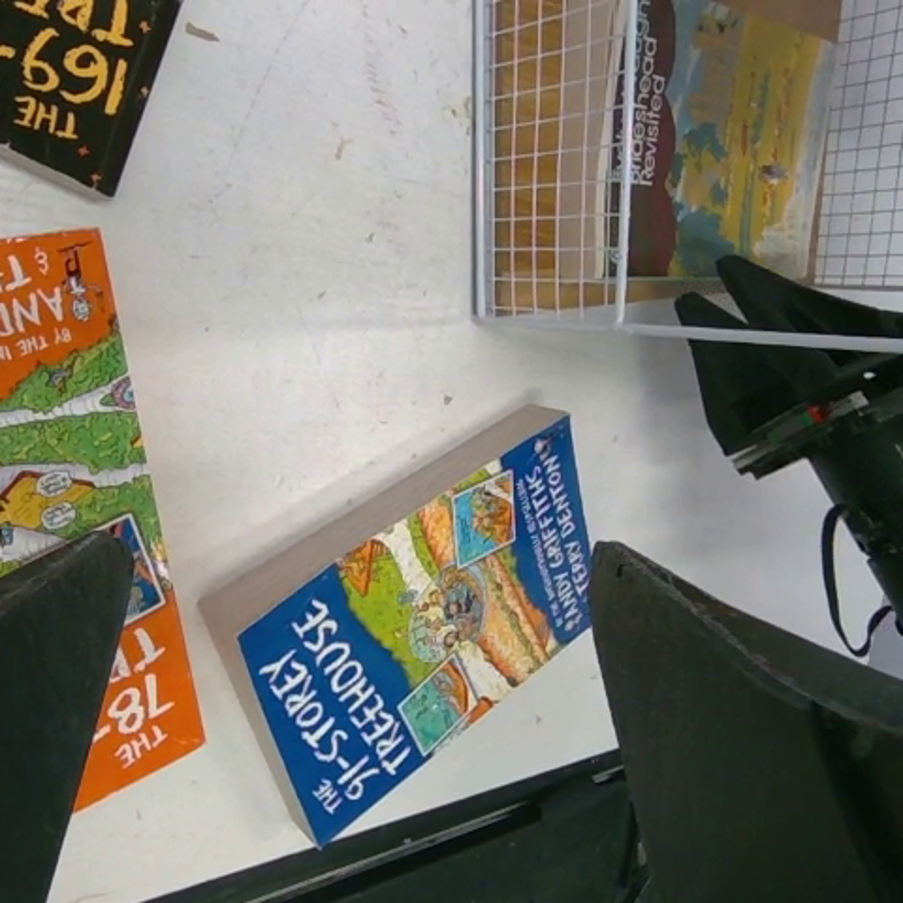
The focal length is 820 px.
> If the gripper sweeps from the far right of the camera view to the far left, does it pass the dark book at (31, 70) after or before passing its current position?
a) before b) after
b
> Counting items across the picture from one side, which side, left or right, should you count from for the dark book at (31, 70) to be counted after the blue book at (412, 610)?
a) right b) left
a
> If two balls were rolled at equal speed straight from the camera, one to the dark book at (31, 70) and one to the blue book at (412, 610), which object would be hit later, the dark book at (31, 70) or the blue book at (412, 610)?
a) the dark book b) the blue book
b
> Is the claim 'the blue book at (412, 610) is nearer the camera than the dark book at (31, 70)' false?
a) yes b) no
a
